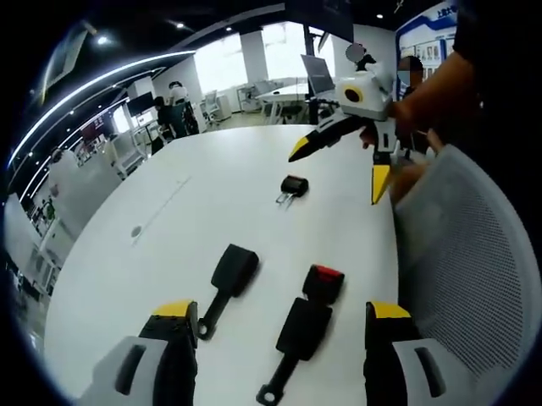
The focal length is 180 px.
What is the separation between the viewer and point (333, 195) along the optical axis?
0.367 meters

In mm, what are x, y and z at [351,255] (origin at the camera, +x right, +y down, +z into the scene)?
(116, 62, 267)

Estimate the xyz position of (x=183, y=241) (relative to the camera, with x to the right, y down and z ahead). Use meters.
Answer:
(-0.198, 0.052, 0.330)

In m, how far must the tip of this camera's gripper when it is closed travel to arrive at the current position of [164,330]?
0.081

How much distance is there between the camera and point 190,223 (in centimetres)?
36.5

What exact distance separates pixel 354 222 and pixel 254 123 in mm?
3676

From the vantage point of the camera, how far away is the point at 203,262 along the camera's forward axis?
0.291 metres

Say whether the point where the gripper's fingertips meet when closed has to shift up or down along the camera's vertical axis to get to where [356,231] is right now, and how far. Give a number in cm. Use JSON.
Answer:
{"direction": "up", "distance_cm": 3.2}

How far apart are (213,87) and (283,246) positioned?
5.796m

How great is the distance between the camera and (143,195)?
0.502m

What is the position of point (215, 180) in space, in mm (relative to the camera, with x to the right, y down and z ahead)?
(-179, -100, 474)

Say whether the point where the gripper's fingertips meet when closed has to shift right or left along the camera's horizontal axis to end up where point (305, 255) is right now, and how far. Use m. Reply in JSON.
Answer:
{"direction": "right", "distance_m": 0.037}

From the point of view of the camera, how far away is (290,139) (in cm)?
61.5

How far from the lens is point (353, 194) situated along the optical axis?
0.363m

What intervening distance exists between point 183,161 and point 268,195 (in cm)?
47.8

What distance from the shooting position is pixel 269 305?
0.752ft

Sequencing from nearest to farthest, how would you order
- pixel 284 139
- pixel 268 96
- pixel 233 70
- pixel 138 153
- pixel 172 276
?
pixel 172 276
pixel 284 139
pixel 268 96
pixel 138 153
pixel 233 70

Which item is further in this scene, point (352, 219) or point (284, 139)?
point (284, 139)

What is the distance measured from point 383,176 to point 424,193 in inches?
5.25

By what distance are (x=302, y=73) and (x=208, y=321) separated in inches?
194.83

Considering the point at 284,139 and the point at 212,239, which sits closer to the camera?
the point at 212,239

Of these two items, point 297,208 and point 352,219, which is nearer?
point 352,219

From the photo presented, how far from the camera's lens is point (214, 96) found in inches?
152.35

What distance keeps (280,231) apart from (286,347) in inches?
7.75

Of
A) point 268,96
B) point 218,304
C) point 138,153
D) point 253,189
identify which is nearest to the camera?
point 218,304

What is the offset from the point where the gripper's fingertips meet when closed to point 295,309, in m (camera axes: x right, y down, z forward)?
(0.015, 0.054, 0.081)

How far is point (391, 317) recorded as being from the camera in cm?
7.2
